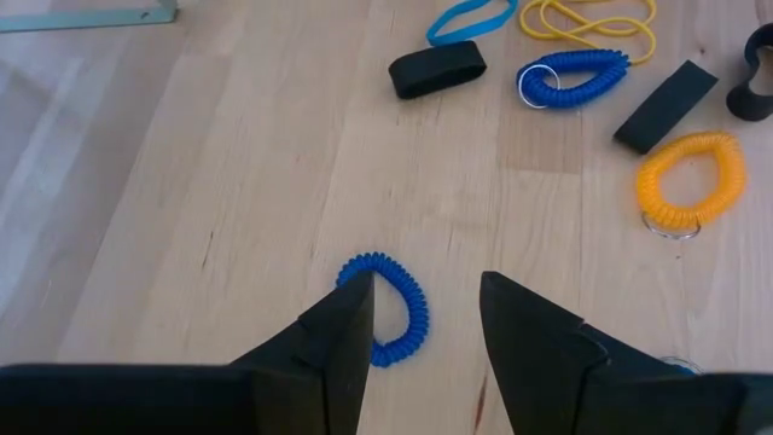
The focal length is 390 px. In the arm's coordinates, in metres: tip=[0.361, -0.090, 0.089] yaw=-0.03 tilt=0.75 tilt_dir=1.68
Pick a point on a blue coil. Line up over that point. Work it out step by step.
Blue coil: at (390, 352)
Going straight down, the gripper lands at: (435, 330)
Error right in the picture: about -0.023 m
Error up in the picture: about -0.011 m
Picture right, in the arm's axes = (cos(yaw), sin(yaw)) = (cos(-0.03), sin(-0.03)) = (1.000, -0.030)
Picture up, in the arm's axes = (-sin(yaw), cos(yaw)) = (0.030, 1.000)
Move = error right * picture right + error up * picture up = -0.023 * (1.000, -0.030) + (-0.011) * (0.030, 1.000) = (-0.023, -0.010) m
Target = tip + move = (0.361, -0.090) + (-0.023, -0.010) = (0.338, -0.100) m
Length of the move = sqrt((-0.023)^2 + (-0.010)^2) = 0.025 m
Lined up before moving (within 0.02 m)? 0.025 >= 0.02, so no
